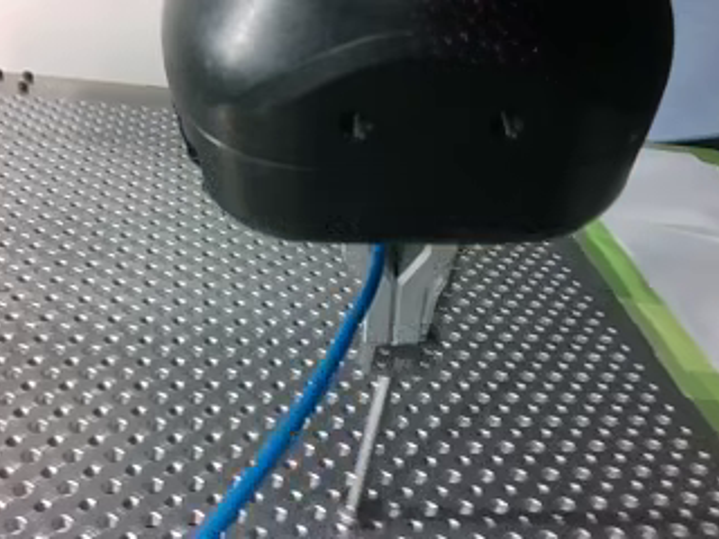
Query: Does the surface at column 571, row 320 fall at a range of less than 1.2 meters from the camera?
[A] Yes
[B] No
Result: A
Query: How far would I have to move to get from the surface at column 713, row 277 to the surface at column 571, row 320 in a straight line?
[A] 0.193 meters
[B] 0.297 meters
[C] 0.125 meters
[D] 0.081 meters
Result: A
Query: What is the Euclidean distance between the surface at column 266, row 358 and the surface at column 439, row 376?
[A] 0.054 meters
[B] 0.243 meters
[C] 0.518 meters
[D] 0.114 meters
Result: D
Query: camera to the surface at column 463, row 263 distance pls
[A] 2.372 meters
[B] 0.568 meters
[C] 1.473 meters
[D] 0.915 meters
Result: B
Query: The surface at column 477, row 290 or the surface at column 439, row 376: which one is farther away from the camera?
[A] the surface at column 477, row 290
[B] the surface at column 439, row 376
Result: A
